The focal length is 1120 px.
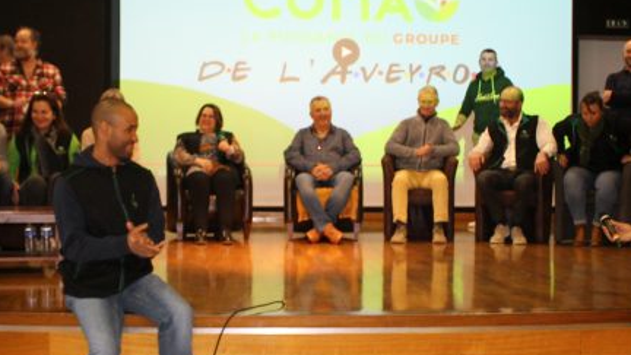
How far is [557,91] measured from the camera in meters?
9.32

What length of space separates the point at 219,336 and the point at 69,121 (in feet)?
19.1

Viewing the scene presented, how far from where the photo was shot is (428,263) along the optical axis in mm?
5912

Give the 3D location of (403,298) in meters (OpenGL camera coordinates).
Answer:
(0.35, -0.49, -4.47)

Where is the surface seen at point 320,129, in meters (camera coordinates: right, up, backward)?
(0.03, 0.31, -7.28)

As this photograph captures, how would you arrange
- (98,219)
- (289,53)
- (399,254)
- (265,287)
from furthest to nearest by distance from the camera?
(289,53) > (399,254) > (265,287) > (98,219)

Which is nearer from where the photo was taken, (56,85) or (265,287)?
(265,287)

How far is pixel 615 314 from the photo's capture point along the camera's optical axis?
409 cm

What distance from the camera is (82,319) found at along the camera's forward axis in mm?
3710

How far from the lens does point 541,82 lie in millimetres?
9282

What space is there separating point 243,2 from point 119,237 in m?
5.70

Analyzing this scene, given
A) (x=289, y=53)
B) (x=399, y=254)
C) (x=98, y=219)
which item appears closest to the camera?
(x=98, y=219)

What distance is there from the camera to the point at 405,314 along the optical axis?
3975mm

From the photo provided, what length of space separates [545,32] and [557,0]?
0.28 meters

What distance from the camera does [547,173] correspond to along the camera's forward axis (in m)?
7.05

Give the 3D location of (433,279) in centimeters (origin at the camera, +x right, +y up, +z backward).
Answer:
(54, -47, -516)

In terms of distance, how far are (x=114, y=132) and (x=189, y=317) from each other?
2.19 feet

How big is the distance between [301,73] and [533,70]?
1928mm

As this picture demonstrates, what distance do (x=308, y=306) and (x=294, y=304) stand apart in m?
0.07

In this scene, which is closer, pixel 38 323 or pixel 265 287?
pixel 38 323

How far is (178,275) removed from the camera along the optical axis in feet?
17.6

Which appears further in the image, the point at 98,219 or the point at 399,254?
the point at 399,254

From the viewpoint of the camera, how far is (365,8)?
9.17 m
